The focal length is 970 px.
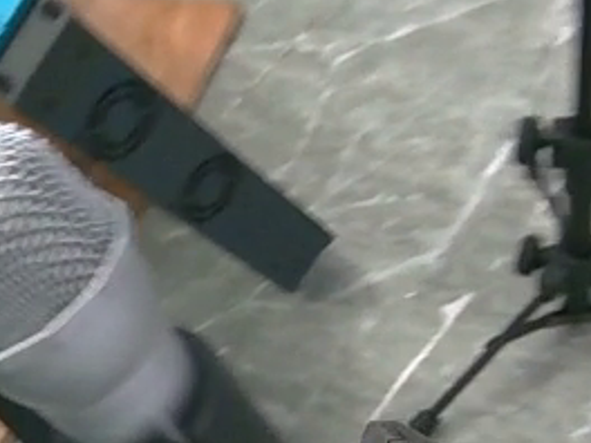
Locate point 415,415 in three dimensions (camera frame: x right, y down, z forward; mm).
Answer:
(63, 107, 547)

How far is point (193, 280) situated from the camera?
2.067 feet

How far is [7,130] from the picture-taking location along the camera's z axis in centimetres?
18.8

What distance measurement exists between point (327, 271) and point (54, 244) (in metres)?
0.436

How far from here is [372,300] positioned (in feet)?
1.949

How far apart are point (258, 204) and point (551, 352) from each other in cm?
17.9

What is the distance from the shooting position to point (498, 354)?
0.558 m

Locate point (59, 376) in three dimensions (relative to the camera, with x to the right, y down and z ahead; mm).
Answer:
(-48, 31, 191)

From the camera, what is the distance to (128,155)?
428 mm

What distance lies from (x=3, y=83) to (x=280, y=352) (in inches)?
11.49

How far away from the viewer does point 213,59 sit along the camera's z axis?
2.410ft

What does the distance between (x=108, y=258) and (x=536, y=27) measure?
0.553m

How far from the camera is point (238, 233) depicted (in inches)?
20.35

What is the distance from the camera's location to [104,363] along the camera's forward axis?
0.644 ft

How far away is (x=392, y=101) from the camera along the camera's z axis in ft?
2.242

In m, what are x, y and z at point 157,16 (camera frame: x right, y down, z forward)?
(-0.110, -0.159, 0.771)
